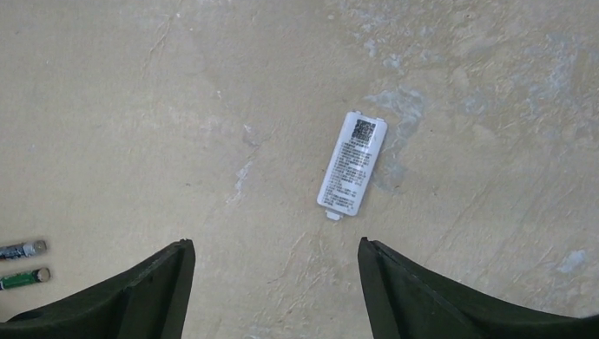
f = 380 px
### Can you tell me whether pixel 429,72 or pixel 161,305 is closer to the camera?
pixel 161,305

### please estimate depth for the small white battery cover at 352,165
approximately 21.5 cm

### What depth would a depth sensor at the camera report for pixel 477,127?
approximately 20.8 cm

### Please tell me whether pixel 125,88 or pixel 597,158 is farther from the camera.
pixel 125,88

